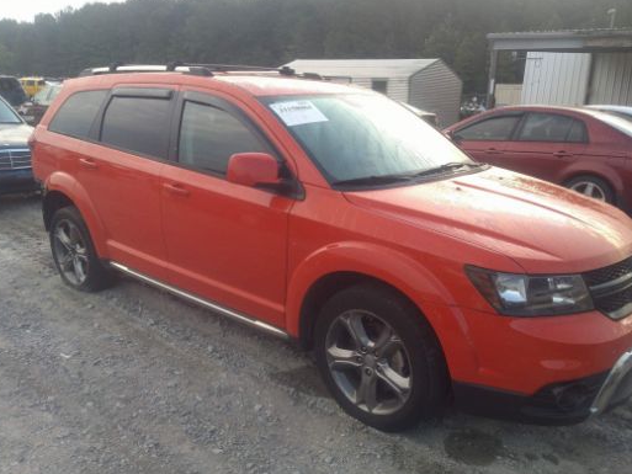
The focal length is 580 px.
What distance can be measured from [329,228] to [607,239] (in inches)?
53.6

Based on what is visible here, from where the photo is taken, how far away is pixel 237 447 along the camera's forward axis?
2915 millimetres

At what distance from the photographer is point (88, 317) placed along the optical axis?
4511 millimetres

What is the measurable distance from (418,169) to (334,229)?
836mm

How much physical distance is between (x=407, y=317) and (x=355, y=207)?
0.62 m

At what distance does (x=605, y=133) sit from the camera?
23.4 ft

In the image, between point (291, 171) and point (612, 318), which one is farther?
point (291, 171)

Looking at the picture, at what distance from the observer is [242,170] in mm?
3007

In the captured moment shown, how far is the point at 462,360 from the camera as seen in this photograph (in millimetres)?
2557

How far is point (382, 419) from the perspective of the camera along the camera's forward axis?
2.96 m

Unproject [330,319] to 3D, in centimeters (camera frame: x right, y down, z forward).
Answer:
(8, 44, 307)

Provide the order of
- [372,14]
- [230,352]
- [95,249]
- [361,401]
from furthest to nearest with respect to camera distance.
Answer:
[372,14]
[95,249]
[230,352]
[361,401]

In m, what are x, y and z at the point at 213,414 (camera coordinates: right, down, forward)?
(-0.57, 0.99, 3.21)

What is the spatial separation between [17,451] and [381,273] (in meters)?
1.99

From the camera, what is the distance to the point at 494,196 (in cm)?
311

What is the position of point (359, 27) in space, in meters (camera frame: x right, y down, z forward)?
(5.74, -27.72, 76.87)

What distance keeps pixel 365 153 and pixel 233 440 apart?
5.76 feet

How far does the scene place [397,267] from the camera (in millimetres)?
2689

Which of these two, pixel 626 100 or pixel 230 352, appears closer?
pixel 230 352

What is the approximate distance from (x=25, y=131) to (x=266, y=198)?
715cm

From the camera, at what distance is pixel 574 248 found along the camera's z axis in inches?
101

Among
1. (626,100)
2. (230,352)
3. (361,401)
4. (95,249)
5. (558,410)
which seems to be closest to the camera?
(558,410)

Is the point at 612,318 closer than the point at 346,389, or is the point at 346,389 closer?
the point at 612,318
